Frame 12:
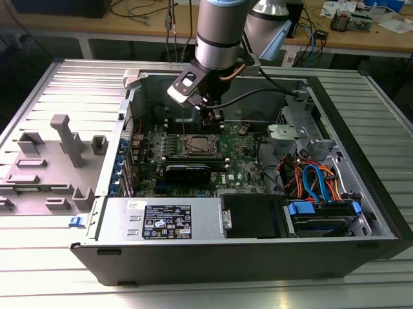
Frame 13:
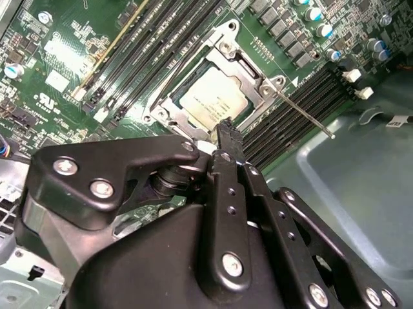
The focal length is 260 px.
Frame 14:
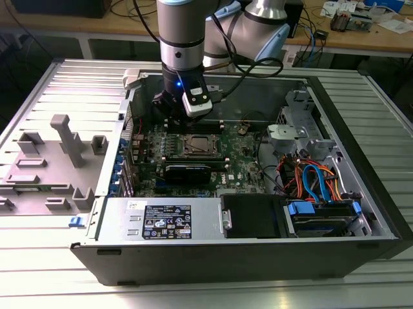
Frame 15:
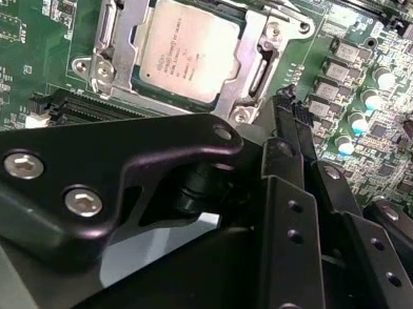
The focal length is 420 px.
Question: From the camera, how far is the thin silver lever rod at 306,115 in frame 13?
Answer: 20.9 centimeters

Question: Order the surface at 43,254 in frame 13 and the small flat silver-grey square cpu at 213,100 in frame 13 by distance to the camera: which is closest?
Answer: The surface at 43,254 in frame 13

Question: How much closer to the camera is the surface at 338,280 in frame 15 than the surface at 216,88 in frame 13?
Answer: 10.6 centimeters

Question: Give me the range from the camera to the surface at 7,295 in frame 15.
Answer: 7.2 centimeters

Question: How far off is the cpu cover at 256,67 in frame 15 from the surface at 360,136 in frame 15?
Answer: 6.9 centimeters

